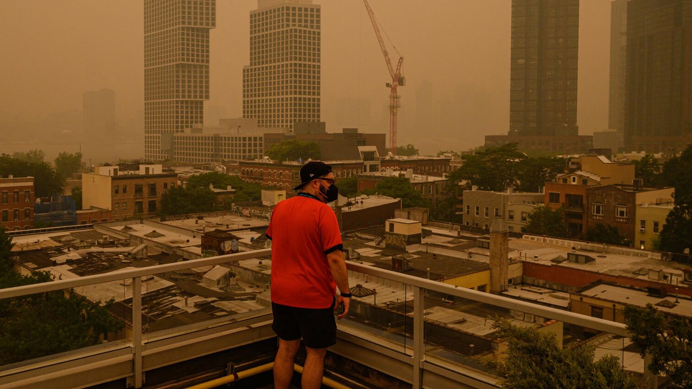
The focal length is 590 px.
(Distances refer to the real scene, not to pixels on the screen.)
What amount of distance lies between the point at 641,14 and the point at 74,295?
8778 centimetres

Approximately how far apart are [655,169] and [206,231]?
119 feet

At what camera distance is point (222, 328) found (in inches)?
111

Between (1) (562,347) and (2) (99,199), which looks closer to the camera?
(1) (562,347)

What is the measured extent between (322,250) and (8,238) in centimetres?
2949

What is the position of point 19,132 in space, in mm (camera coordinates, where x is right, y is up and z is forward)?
(-44301, 8374, 76999)

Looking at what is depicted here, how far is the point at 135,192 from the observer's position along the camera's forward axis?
149 ft

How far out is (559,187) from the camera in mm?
41597

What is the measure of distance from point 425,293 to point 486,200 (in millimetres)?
44348

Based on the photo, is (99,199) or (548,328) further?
(99,199)

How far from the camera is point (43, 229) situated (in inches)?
1343

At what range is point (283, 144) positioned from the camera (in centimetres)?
6950

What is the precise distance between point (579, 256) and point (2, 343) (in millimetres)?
30847

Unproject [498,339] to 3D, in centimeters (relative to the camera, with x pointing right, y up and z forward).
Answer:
(53, -51, 209)

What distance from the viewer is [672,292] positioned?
2599 cm

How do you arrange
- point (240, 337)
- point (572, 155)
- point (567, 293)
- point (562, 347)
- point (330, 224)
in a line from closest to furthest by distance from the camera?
1. point (562, 347)
2. point (330, 224)
3. point (240, 337)
4. point (567, 293)
5. point (572, 155)

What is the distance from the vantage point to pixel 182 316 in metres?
2.67

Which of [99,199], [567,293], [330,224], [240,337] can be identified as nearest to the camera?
[330,224]

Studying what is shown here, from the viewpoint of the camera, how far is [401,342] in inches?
102

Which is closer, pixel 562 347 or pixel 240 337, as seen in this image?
pixel 562 347

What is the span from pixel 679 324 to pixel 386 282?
1146mm

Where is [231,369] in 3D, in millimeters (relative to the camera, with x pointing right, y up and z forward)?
(-542, -829, 2757)

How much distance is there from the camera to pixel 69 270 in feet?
81.2
